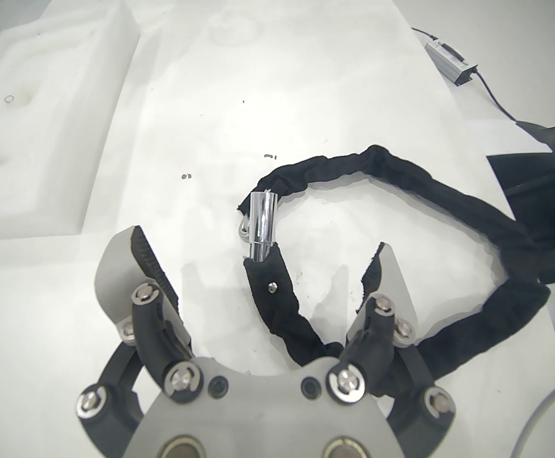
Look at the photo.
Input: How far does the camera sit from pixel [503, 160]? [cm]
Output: 51.5 cm
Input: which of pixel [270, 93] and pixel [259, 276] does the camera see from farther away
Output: pixel [270, 93]
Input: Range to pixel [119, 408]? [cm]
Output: 5.8 cm
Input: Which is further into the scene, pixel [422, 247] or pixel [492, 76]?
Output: pixel [492, 76]
